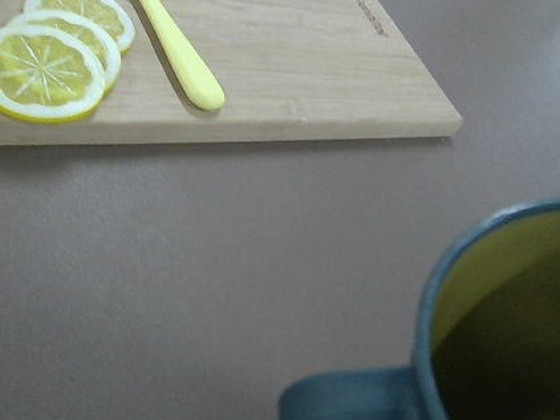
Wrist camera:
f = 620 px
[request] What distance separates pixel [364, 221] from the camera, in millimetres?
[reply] Approx. 352 mm
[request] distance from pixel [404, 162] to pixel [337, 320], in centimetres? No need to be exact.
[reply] Approx. 14 cm
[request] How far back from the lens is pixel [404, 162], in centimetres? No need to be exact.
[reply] Approx. 40 cm
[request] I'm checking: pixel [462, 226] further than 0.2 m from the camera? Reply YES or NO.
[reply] YES
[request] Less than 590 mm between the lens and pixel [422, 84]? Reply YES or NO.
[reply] YES
